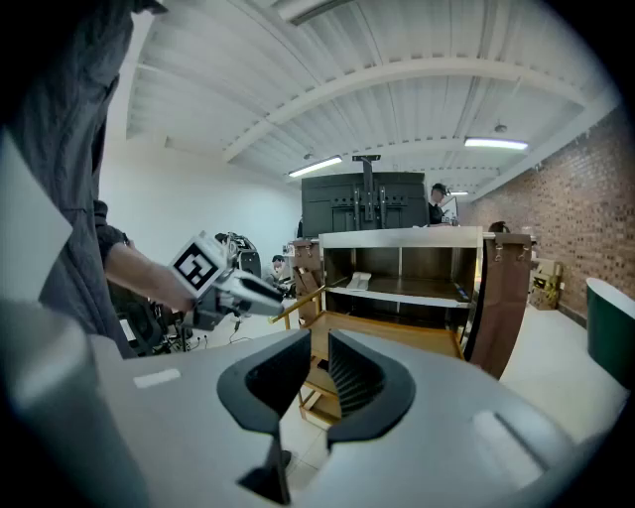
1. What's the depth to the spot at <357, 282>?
Estimated at 80.5 cm.
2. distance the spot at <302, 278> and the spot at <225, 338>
Roughly 138.7 cm in a straight line.
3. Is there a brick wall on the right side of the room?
Yes, there is
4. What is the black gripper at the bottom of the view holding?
Nothing
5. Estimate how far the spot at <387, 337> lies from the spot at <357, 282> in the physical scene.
About 33.8 cm, straight-line.
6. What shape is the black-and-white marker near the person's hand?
Square
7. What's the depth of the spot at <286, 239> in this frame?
Looks like 387.0 cm.
